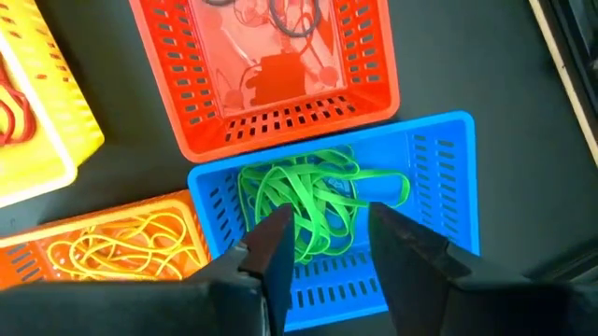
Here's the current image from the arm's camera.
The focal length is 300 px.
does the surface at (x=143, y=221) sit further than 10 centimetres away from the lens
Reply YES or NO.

YES

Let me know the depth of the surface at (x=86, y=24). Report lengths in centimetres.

18.9 centimetres

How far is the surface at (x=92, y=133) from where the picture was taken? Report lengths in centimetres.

18.7 centimetres

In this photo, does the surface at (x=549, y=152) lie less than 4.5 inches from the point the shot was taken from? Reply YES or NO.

NO

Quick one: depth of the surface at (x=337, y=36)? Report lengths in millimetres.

192 millimetres

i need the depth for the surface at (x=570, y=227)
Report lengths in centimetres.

24.2 centimetres

